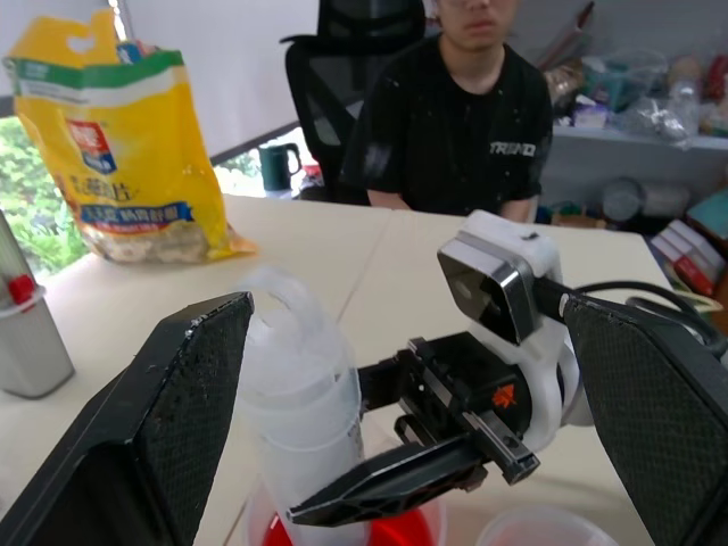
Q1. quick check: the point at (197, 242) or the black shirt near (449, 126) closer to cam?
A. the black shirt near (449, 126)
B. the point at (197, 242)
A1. B. the point at (197, 242)

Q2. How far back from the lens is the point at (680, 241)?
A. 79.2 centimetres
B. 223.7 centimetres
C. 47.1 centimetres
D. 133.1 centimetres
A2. D. 133.1 centimetres

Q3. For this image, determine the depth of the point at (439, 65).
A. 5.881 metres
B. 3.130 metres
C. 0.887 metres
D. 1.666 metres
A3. C. 0.887 metres

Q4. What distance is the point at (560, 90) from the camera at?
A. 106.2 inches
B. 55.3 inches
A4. B. 55.3 inches

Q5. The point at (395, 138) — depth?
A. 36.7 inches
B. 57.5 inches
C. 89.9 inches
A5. A. 36.7 inches

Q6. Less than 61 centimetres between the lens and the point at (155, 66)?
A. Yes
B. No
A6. A. Yes

